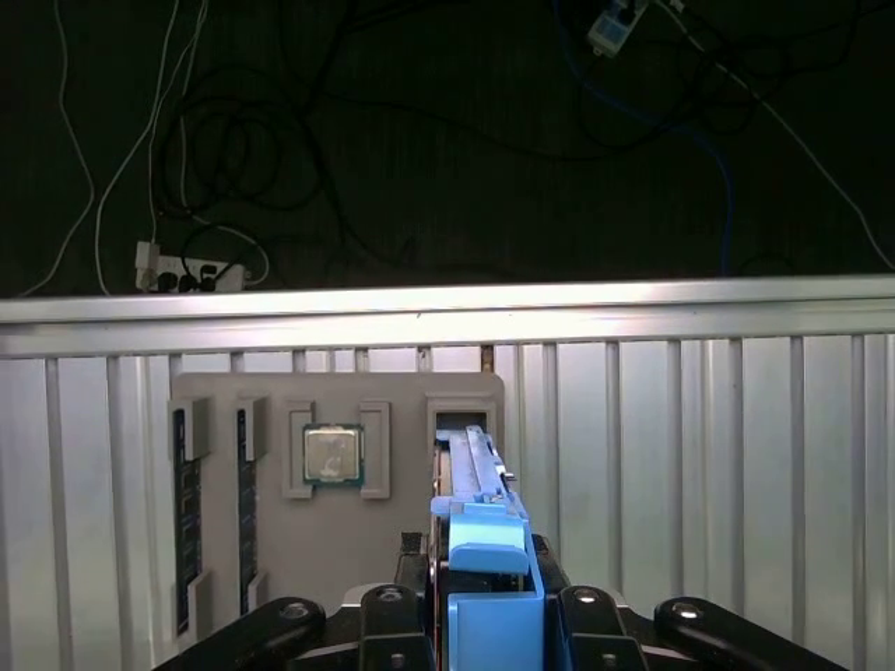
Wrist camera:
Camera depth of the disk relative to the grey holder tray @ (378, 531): closer.
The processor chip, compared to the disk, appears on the left side in the image.
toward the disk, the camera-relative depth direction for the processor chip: closer
